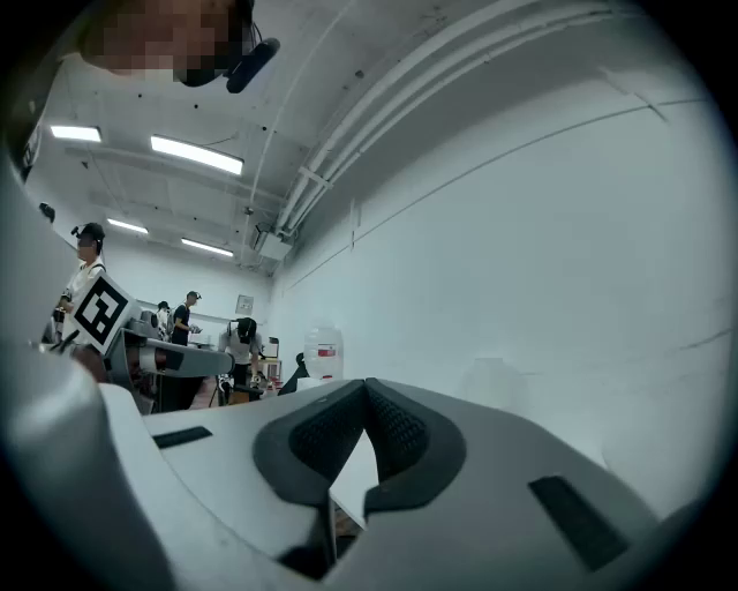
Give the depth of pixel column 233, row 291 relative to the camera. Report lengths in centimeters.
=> Maybe 520.6 centimeters.
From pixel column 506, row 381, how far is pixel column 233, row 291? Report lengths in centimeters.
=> 699.5 centimeters or so.
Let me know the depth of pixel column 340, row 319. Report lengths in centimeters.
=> Approximately 168.0 centimeters.
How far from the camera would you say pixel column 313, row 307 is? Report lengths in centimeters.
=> That's 233.2 centimeters.
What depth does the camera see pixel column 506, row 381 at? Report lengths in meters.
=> 0.551 meters or so.
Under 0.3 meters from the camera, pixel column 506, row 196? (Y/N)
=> N
